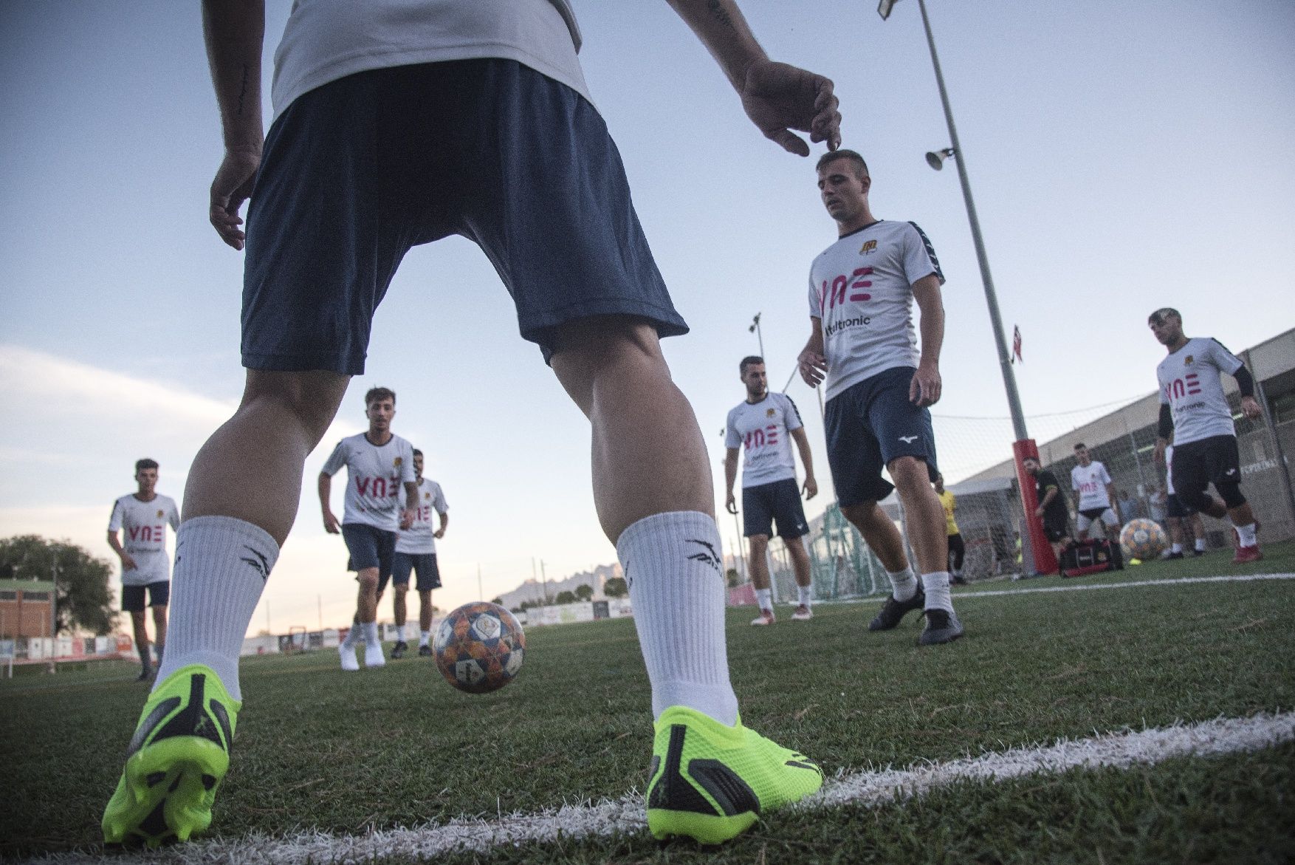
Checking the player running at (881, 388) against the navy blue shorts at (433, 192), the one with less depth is the navy blue shorts.
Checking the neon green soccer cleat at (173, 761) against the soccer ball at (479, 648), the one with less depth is the neon green soccer cleat.
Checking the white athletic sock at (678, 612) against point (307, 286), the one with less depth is the white athletic sock at (678, 612).
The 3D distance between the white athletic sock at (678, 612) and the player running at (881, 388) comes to 183 cm.
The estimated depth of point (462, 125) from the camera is 106 cm.
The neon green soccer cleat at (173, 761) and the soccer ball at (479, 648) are 146 cm apart.
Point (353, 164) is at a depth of 107 cm.
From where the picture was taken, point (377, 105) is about 106 cm away.
